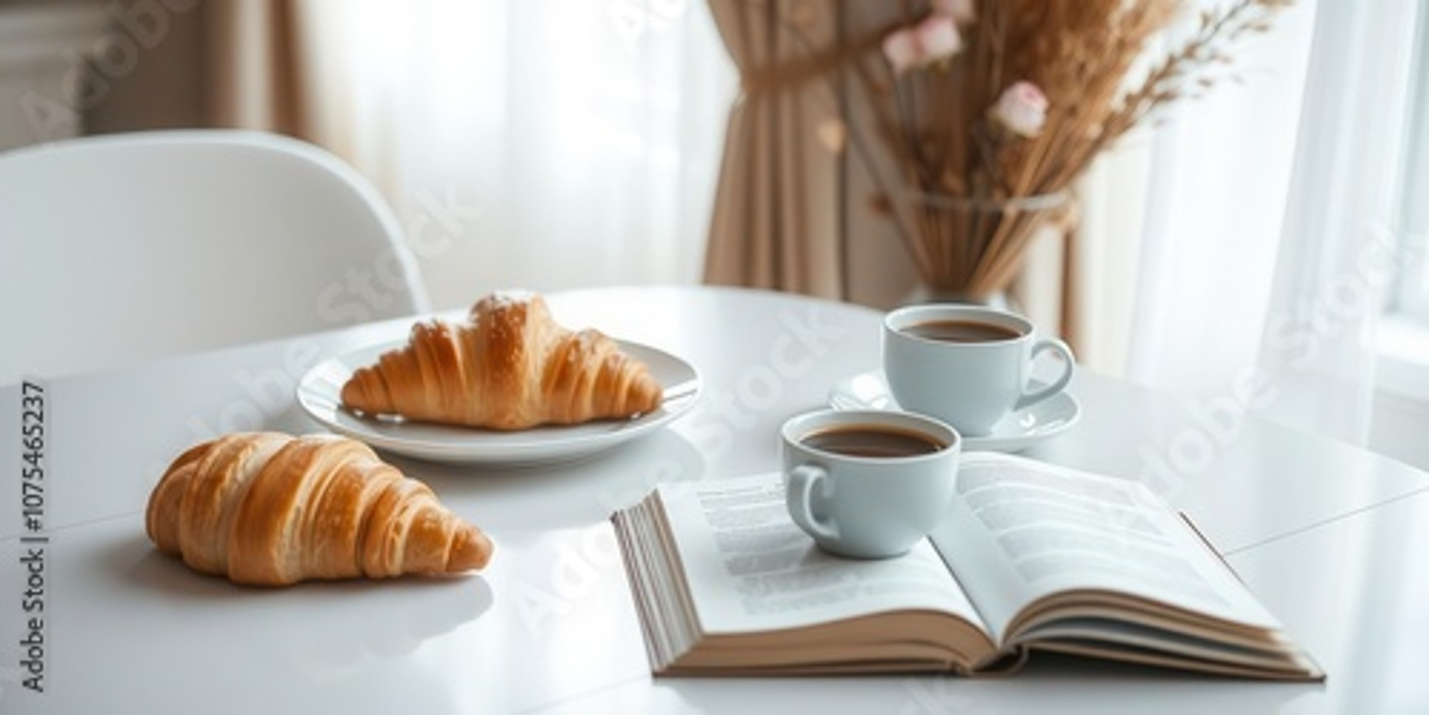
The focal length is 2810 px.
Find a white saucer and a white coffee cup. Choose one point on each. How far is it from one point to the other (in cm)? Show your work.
White saucer: at (484, 439), depth ≈ 144.8 cm
White coffee cup: at (967, 364), depth ≈ 145.5 cm
Difference across the image ≈ 25.3 cm
Depth difference = 145.5 - 144.8 = 0.7 cm
Distance = √(difference across the image² + depth difference²) = √(25.3² + 0.7²) = 25.3 cm
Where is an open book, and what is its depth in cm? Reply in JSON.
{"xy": [944, 584], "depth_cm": 125.8}
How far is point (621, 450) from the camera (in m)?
1.485
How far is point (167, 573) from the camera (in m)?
1.314
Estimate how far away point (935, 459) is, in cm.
128.3
